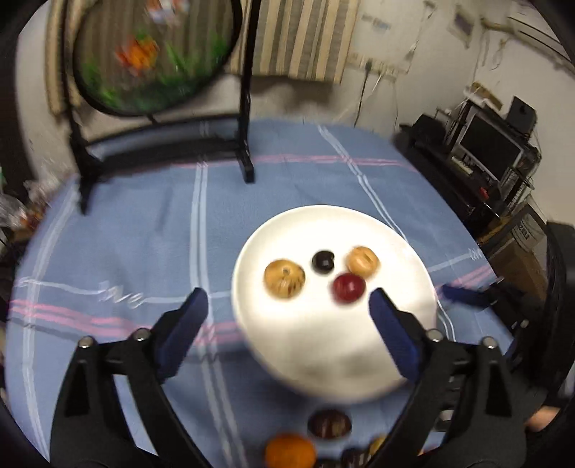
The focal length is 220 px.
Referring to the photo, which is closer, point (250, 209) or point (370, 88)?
point (250, 209)

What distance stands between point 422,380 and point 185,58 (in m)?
0.429

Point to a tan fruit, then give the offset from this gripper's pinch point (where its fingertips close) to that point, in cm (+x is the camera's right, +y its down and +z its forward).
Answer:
[363, 261], offset (9.4, 0.5, 12.9)

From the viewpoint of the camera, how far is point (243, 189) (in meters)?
0.375

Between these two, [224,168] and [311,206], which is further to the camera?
[224,168]

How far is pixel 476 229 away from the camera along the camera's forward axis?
2.577ft

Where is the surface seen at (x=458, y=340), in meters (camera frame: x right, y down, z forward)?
(0.247, 0.161, 0.217)

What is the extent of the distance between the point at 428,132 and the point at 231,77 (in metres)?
1.030

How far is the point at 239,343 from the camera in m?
0.204

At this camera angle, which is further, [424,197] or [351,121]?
[351,121]

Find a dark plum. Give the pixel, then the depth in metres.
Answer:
(322, 262), 0.262 metres

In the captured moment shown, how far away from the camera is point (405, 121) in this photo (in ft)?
3.686

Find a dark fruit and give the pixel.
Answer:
[330,424]

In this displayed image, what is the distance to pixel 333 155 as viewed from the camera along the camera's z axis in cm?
46.7

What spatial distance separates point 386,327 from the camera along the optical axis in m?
0.089

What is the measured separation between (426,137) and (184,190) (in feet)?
3.916

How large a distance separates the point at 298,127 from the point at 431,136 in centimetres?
87.8

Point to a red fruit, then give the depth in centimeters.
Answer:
[349,287], 22.8 centimeters

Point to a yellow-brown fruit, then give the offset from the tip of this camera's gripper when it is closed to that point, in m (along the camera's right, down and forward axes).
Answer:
[285, 278], offset (-0.002, 0.017, 0.096)

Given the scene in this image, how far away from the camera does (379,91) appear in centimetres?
97.0

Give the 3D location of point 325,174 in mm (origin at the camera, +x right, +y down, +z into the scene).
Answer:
(75, -106, 417)

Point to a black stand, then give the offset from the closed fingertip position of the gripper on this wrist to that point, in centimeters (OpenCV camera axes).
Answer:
(245,129), offset (-7.8, -21.9, 24.7)

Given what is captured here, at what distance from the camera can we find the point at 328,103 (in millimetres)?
985
